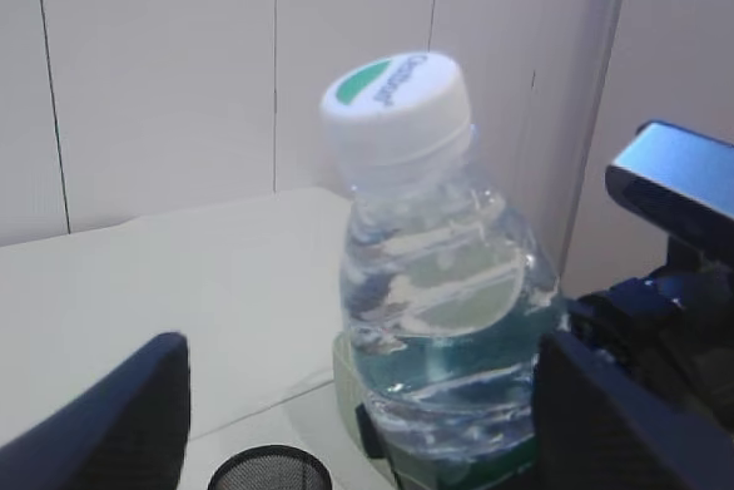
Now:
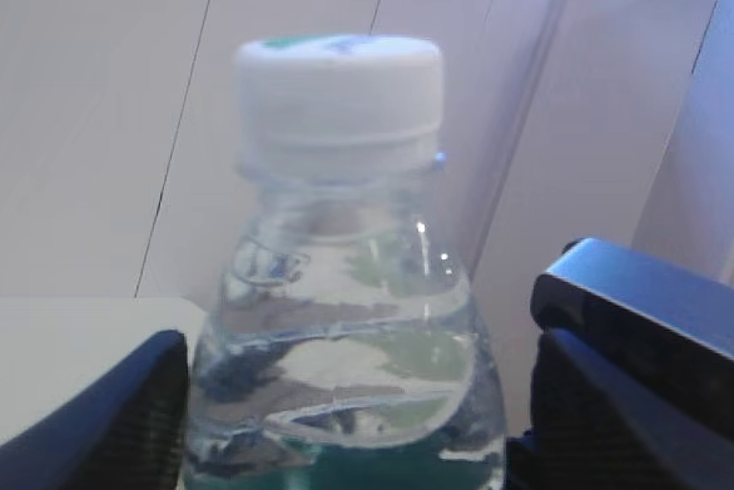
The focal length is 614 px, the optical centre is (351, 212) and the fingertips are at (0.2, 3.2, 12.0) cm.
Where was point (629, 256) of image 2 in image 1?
[693, 150]
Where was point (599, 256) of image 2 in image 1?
[662, 145]
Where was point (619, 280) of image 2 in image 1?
[679, 169]
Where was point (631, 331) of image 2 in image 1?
[687, 210]
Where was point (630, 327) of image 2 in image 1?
[686, 207]
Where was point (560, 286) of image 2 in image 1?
[625, 176]
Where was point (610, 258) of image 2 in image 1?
[671, 148]
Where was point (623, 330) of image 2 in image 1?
[681, 209]
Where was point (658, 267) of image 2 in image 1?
[713, 154]
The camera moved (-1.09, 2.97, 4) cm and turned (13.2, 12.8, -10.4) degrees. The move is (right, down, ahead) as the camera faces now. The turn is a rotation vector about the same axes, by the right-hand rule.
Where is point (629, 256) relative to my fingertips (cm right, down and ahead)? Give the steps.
Match in image 1: (693, 150)
Lens distortion: small
Without the rotation = (693, 150) rotated by (-13.2, -12.8, 10.4) degrees = (527, 337)
Parallax in x = 527 − 629 = -102 px
Pixels from centre = 527 − 351 = 176 px
Depth = (focal length × move right − pixels from centre × move ahead) ÷ parallax = (614 × (-1.09) − 176 × 4) ÷ (-102) = (-669.26 − 704) ÷ (-102) = -1373.26 ÷ (-102) = 13.5 cm
Right of the camera = (x − centre x) × depth ÷ focal length = (629 − 351) × 13.5 ÷ 614 = 6.1 cm
Down from the camera = (y − centre y) × depth ÷ focal length = (256 − 212) × 13.5 ÷ 614 = 1.0 cm
From the fingertips = (right, down, depth) − fingertips = (6.1, 1.0, 13.5) − (0.2, 3.2, 12.0) = (5.9, -2.2, 1.5) cm
Between the fingers? no
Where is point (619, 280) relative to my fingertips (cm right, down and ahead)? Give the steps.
Match in image 1: (679, 169)
Lens distortion: small
Without the rotation = (679, 169) rotated by (-13.2, -12.8, 10.4) degrees = (514, 353)
Parallax in x = 514 − 619 = -105 px
Pixels from centre = 514 − 351 = 163 px
Depth = (focal length × move right − pixels from centre × move ahead) ÷ parallax = (614 × (-1.09) − 163 × 4) ÷ (-105) = (-669.26 − 652) ÷ (-105) = -1321.26 ÷ (-105) = 12.6 cm
Right of the camera = (x − centre x) × depth ÷ focal length = (619 − 351) × 12.6 ÷ 614 = 5.5 cm
Down from the camera = (y − centre y) × depth ÷ focal length = (280 − 212) × 12.6 ÷ 614 = 1.4 cm
From the fingertips = (right, down, depth) − fingertips = (5.5, 1.4, 12.6) − (0.2, 3.2, 12.0) = (5.3, -1.8, 0.6) cm
Between the fingers? no
